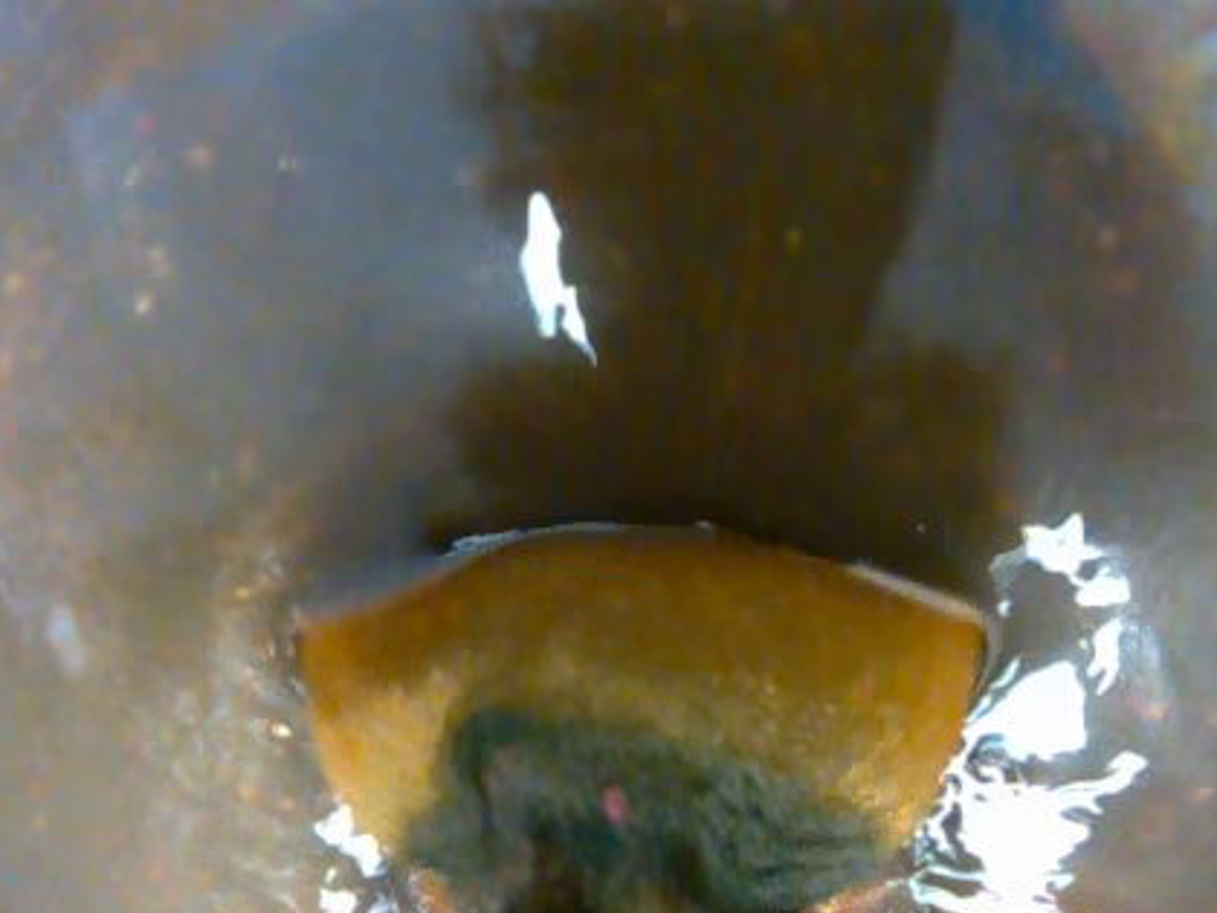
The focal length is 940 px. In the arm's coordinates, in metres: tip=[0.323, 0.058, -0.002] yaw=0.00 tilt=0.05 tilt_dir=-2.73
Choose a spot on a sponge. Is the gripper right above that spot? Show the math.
Sponge: pixel (638, 697)
Spot straight below the gripper: (656, 863)
Error right in the picture: about -0.001 m
Error up in the picture: about 0.027 m
Picture right, in the arm's axes = (cos(yaw), sin(yaw)) = (cos(0.00), sin(0.00)) = (1.000, 0.000)
Picture up, in the arm's axes = (-sin(yaw), cos(yaw)) = (0.000, 1.000)
Move = error right * picture right + error up * picture up = -0.001 * (1.000, 0.000) + 0.027 * (0.000, 1.000) = (-0.001, 0.027) m
New position = tip + move = (0.323, 0.058) + (-0.001, 0.027) = (0.322, 0.085) m
Distance to move = sqrt((-0.001)^2 + 0.027^2) = 0.027 m
Lined up (within 0.02 m)? 0.027 >= 0.02, so no
